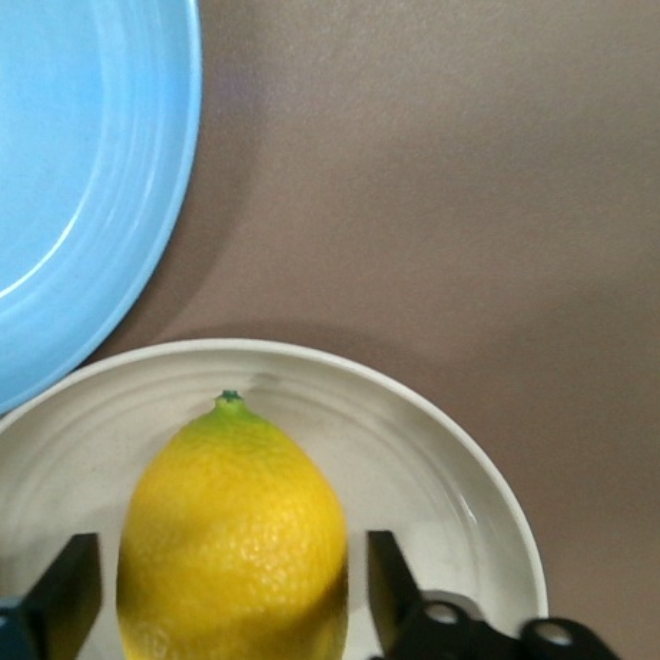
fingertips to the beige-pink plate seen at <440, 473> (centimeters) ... 7.0
